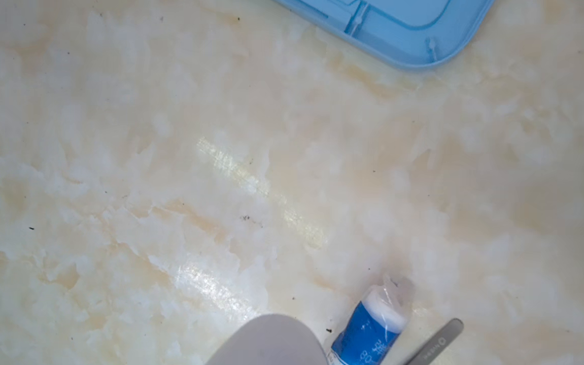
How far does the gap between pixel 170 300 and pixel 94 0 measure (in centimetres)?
21.2

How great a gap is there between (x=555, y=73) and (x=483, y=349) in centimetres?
17.3

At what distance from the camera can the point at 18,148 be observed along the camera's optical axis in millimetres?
289

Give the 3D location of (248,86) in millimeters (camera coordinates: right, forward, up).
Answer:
(-28, 249, 61)

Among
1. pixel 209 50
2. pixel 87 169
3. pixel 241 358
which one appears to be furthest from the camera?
pixel 87 169

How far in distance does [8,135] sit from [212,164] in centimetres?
16.6

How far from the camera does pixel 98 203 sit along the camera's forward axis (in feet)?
0.898

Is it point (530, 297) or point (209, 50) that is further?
point (209, 50)

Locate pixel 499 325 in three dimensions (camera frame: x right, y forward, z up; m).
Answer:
(0.138, 0.207, -0.089)

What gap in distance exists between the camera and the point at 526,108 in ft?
0.680

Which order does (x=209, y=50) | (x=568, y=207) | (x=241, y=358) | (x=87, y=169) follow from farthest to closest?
(x=87, y=169)
(x=209, y=50)
(x=568, y=207)
(x=241, y=358)

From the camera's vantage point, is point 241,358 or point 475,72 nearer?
point 241,358

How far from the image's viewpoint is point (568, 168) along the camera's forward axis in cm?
20.1

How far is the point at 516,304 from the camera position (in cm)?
20.5

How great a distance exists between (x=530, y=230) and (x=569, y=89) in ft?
0.281

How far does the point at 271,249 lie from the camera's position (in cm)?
24.3

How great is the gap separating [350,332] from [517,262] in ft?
0.386

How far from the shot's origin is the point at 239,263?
248mm

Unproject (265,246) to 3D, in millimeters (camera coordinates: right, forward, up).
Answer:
(-18, 244, -44)

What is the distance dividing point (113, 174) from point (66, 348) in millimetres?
135

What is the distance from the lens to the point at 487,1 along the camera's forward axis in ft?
0.667

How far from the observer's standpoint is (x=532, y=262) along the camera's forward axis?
204 millimetres
